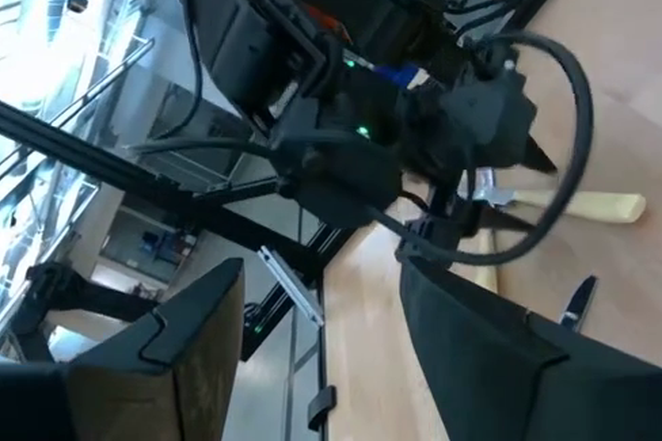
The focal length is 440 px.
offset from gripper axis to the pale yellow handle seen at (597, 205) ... Right 22 cm; down 6 cm
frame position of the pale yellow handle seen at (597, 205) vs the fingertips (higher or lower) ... Higher
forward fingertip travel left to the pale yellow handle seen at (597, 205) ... 19 cm
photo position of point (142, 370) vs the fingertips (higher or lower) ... Lower
